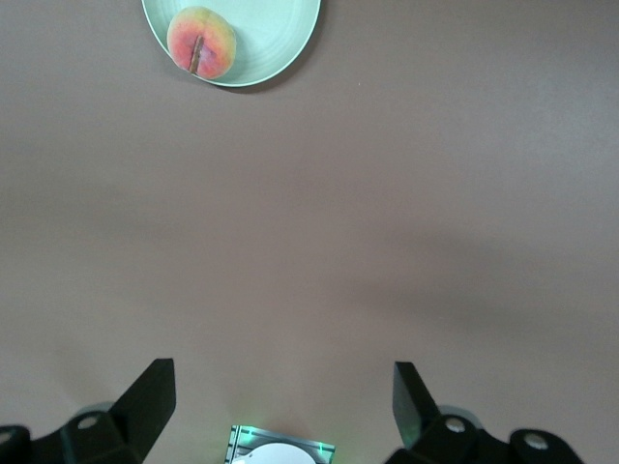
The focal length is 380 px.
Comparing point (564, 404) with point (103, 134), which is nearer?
point (103, 134)

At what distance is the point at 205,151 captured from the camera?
537 mm

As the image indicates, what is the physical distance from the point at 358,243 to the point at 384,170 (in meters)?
0.113

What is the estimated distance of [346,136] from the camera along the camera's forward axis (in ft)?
1.710

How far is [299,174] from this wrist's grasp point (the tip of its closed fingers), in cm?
40.2

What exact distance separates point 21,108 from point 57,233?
18.7 cm

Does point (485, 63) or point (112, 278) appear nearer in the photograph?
point (485, 63)

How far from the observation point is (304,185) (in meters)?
0.543

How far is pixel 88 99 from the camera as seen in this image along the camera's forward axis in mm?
526

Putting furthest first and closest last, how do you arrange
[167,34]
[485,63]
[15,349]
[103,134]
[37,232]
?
[15,349], [37,232], [103,134], [485,63], [167,34]

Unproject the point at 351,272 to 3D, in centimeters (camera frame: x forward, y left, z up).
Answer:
(57.3, -6.0, -5.9)

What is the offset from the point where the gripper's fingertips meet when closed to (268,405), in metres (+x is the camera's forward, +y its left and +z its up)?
(0.485, 0.065, -0.240)

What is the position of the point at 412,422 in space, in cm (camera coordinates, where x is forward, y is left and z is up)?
(11.8, -3.2, -6.0)

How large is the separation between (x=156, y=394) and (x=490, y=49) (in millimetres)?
541

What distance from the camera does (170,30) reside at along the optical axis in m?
0.442

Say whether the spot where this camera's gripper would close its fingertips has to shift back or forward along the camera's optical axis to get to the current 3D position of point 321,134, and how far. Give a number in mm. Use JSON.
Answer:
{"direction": "forward", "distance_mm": 359}

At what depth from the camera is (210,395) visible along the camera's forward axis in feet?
2.132

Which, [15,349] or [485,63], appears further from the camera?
[15,349]

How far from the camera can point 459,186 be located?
531 mm

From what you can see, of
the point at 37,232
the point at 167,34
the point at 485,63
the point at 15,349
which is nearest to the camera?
the point at 167,34

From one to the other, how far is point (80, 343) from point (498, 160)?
0.727m

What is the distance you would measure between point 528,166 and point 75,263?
27.53 inches

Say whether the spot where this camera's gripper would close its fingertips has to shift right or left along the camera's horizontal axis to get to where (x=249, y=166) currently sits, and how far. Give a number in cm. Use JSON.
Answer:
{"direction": "left", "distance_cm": 8.0}

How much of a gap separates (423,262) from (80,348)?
1.938ft

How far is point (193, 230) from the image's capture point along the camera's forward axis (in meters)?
0.570

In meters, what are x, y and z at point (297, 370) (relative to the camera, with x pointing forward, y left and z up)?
(0.626, 0.024, -0.230)

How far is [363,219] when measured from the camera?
0.551m
